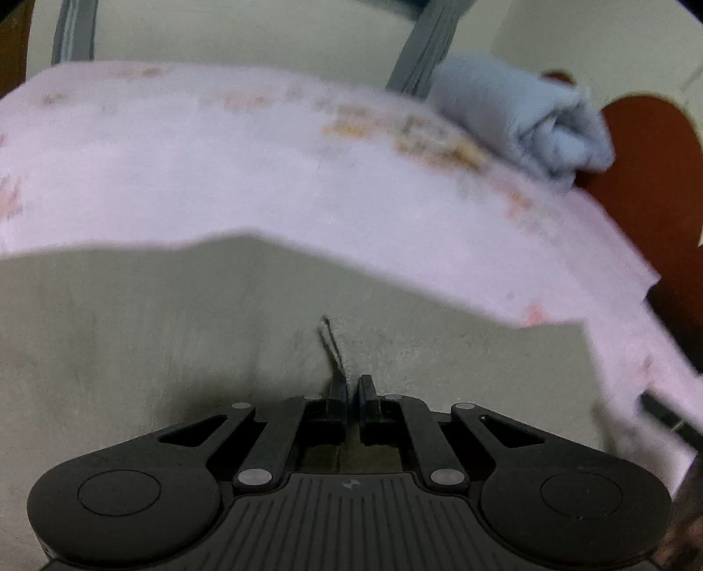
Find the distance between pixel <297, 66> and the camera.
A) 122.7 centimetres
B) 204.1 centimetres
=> A
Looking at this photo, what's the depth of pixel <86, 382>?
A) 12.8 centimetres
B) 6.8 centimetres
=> A
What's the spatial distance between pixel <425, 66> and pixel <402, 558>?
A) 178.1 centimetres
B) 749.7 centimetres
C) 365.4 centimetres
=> A
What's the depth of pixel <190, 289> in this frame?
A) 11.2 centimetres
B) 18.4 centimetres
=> B
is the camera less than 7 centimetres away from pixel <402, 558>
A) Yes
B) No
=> A
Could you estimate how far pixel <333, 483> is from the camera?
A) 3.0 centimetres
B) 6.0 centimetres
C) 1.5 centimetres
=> B
